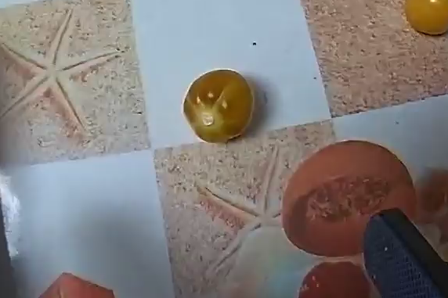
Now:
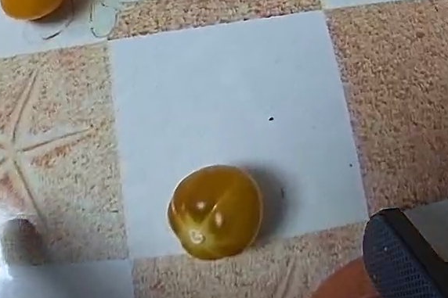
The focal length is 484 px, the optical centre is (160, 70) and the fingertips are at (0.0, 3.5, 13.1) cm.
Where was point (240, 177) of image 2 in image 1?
[238, 77]
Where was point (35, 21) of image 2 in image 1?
out of view
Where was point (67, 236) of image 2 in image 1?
[101, 134]
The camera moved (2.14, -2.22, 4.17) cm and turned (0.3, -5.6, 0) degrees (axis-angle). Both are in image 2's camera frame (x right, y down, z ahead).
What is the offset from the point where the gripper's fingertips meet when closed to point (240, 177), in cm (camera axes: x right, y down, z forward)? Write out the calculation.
Match in image 1: (238, 77)
Lens distortion: small
Corrected for the turn = (238, 77) rotated by (-0.3, 5.6, 0) degrees = (287, 80)
Parallax in y = 80 - 177 = -97 px
Pixels from centre = 80 - 70 = 10 px
Depth = (focal length * move down - pixels from centre * move ahead) / parallax = (484 * (-2.22) - 10 * 4.17) / (-97) = (-1074.48 - 41.7) / (-97) = -1116.18 / (-97) = 11.5 cm
Right of the camera = (x - centre x) * depth / focal length = (240 - 160) * 11.5 / 484 = 1.9 cm
Down from the camera = (y - centre y) * depth / focal length = (177 - 70) * 11.5 / 484 = 2.5 cm
From the fingertips = (right, down, depth) - fingertips = (1.9, 2.5, 11.5) - (0.0, 3.5, 13.1) = (1.9, -1.0, -1.6) cm
If I closed now, would that point be between the fingertips? maybe
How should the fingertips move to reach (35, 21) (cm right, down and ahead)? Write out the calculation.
Match in image 1: out of view, so can't triangulate
Depth by eye ≈ 14.8 cm
Right of the camera = (x - centre x) * depth / focal length = (35 - 160) * 14.8 / 484 = -3.8 cm
Down from the camera = (y - centre y) * depth / focal length = (21 - 70) * 14.8 / 484 = -1.5 cm
From the fingertips = (right, down, depth) - fingertips = (-3.8, -1.5, 14.8) - (0.0, 3.5, 13.1) = (-3.8, -5.0, 1.7) cm
If I closed now, would that point be between the fingertips? no
